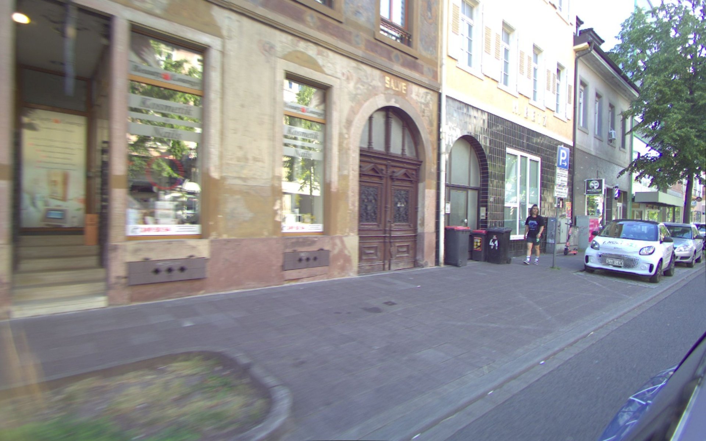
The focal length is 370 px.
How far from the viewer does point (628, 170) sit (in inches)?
718

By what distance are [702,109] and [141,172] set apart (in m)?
22.0

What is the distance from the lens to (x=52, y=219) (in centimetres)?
699

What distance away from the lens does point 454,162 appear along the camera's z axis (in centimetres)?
1059

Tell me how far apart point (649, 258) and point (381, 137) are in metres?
7.44

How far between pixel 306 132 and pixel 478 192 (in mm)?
6705

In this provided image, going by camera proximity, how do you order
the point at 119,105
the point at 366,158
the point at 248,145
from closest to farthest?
1. the point at 119,105
2. the point at 248,145
3. the point at 366,158

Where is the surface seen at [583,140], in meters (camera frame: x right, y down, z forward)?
(10.86, -3.38, 16.86)

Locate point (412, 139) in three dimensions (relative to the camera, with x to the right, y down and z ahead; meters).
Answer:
(1.65, -1.90, 9.44)

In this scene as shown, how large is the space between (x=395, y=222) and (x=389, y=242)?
0.51 meters

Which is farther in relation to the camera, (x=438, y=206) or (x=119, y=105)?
(x=438, y=206)

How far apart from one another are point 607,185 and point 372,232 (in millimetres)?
14094

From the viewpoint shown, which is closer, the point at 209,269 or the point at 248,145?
the point at 209,269

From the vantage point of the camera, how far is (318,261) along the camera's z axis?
7.10m

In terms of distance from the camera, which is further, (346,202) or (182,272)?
(346,202)

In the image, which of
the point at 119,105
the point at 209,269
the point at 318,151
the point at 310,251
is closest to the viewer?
the point at 119,105

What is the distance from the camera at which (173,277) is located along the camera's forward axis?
5.34 metres

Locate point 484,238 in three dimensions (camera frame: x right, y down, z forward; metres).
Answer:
(4.11, 0.65, 11.03)

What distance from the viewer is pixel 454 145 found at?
1060 centimetres

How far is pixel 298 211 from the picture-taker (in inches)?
348

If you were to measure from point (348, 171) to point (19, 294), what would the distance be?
215 inches

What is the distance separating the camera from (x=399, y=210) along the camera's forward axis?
9.16 m

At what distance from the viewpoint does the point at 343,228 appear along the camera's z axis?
7.60 metres
